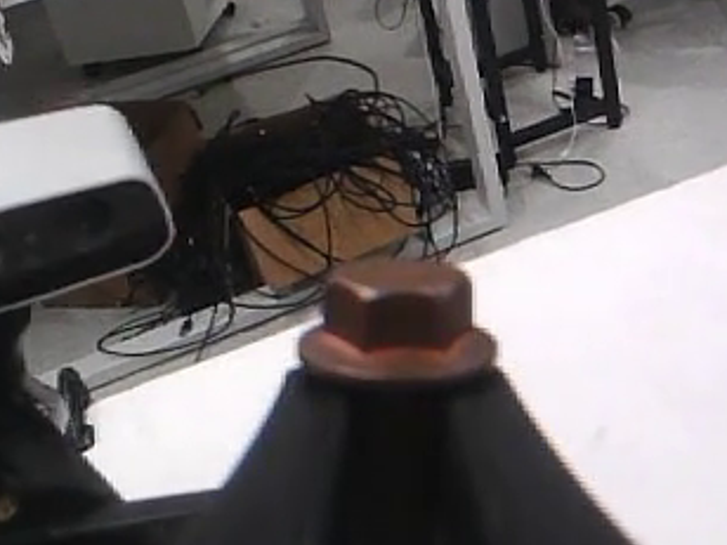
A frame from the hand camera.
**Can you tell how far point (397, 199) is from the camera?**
roughly 212.7 cm

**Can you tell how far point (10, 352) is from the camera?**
roughly 22.1 cm

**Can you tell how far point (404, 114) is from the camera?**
roughly 228.5 cm

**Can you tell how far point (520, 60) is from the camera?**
roughly 264.0 cm

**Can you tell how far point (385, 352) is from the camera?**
roughly 11.1 cm

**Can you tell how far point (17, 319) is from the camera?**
roughly 21.4 cm

